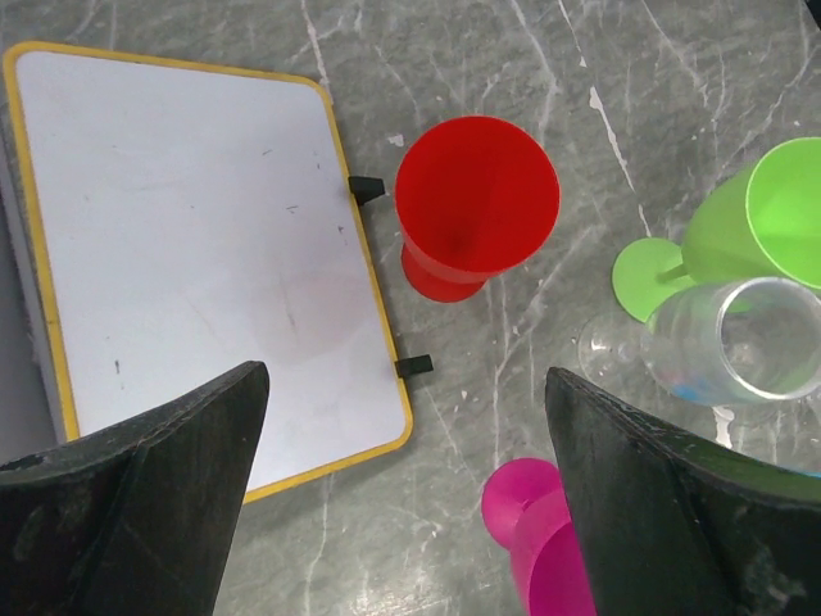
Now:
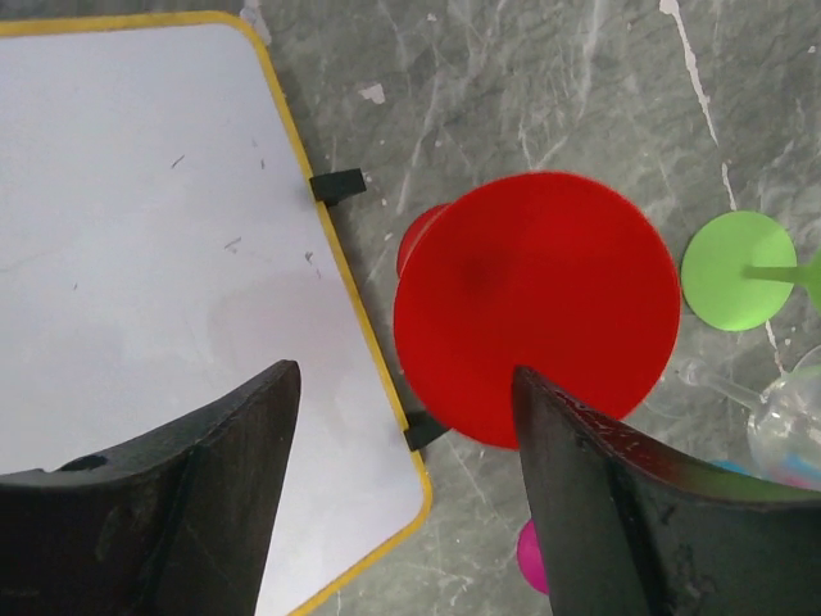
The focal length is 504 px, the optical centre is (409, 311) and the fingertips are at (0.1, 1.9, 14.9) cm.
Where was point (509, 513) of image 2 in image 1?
[476, 466]
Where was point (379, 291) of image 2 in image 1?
[387, 271]
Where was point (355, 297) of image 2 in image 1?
[370, 265]
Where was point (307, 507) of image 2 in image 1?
[308, 412]
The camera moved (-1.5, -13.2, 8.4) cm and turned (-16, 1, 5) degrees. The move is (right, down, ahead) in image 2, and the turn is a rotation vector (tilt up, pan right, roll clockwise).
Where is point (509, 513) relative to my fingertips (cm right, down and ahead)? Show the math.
Match in image 1: (476, 466)
Lens distortion: small
With the camera's turn undone = (476, 466) rotated by (16, -1, -5) degrees = (471, 315)
Shift in y = 315 - 513 = -198 px
Pixels from centre = 315 - 311 = 4 px
Depth = (focal length * move down - pixels from centre * move ahead) / shift = (504 * (-13.2) - 4 * 8.4) / (-198) = (-6652.8 - 33.6) / (-198) = -6686.4 / (-198) = 33.8 cm
Right of the camera = (x - centre x) * depth / focal length = (509 - 409) * 33.8 / 504 = 6.7 cm
Down from the camera = (y - centre y) * depth / focal length = (513 - 311) * 33.8 / 504 = 13.5 cm
From the fingertips = (right, down, depth) - fingertips = (6.7, 13.5, 33.8) - (0.1, 1.9, 14.9) = (6.6, 11.6, 18.9) cm
Is that point where the fingertips would close? no
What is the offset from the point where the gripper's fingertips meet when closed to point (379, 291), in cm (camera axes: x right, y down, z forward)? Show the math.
Match in image 1: (387, 271)
Lens distortion: small
With the camera's turn undone = (387, 271) rotated by (16, -1, -5) degrees = (366, 125)
Shift in y = 125 - 291 = -166 px
Pixels from centre = 125 - 311 = -186 px
Depth = (focal length * move down - pixels from centre * move ahead) / shift = (504 * (-13.2) - (-186) * 8.4) / (-166) = (-6652.8 - (-1562.4)) / (-166) = -5090.4 / (-166) = 30.7 cm
Right of the camera = (x - centre x) * depth / focal length = (379 - 409) * 30.7 / 504 = -1.8 cm
Down from the camera = (y - centre y) * depth / focal length = (291 - 311) * 30.7 / 504 = -1.2 cm
From the fingertips = (right, down, depth) - fingertips = (-1.8, -1.2, 30.7) - (0.1, 1.9, 14.9) = (-1.9, -3.1, 15.8) cm
Is that point where the fingertips would close? no
